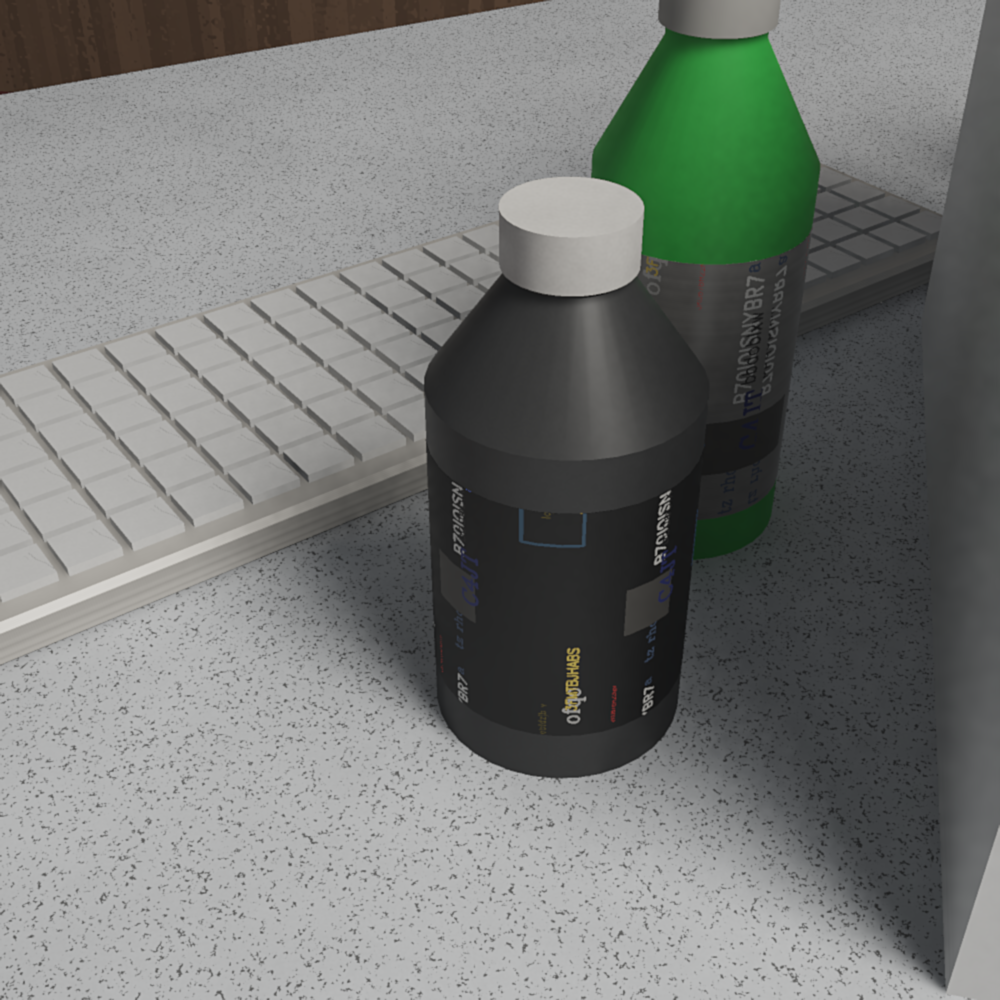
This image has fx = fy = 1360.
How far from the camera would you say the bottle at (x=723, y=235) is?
34.5 centimetres
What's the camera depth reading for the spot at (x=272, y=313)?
49.6 centimetres
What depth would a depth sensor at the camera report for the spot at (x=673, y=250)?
34.9 centimetres
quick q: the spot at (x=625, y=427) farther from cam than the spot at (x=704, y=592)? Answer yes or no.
No
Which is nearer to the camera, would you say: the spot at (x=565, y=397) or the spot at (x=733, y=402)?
The spot at (x=565, y=397)
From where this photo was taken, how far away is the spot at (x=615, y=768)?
34.0 centimetres
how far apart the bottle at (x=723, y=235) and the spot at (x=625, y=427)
8.6 centimetres
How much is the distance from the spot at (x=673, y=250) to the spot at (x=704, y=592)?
10.2 centimetres
